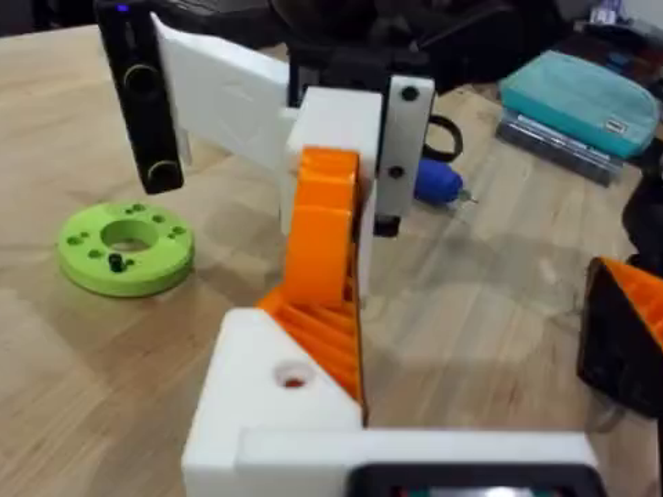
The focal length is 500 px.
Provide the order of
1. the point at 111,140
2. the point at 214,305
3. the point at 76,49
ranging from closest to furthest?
the point at 214,305, the point at 111,140, the point at 76,49

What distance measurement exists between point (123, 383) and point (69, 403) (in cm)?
2.9

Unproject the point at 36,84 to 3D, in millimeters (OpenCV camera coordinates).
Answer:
(-303, -168, 538)

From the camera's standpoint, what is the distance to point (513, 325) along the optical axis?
432mm

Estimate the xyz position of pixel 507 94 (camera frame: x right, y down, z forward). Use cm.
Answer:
(27.3, -23.8, 76.6)

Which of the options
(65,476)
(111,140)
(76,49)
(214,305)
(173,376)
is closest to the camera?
(65,476)

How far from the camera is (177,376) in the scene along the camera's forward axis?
1.020 feet

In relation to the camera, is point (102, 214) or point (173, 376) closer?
point (173, 376)

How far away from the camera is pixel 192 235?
38.6 cm

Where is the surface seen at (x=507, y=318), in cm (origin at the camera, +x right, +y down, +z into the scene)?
(15.6, 6.2, 43.7)

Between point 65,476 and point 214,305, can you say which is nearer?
point 65,476

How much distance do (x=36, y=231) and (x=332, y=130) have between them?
0.292m

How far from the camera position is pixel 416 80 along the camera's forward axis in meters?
0.209

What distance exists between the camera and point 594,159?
729mm

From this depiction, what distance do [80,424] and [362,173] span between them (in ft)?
0.702

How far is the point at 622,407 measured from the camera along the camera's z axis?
0.387 meters

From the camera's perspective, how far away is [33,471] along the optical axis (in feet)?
0.824

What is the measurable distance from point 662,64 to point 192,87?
1.751 meters

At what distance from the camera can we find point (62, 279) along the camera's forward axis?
0.347 metres

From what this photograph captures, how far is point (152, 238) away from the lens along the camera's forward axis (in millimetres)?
383

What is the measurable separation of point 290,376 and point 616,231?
64.2 cm

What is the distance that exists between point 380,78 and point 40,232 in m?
0.290

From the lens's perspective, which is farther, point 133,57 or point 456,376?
point 456,376
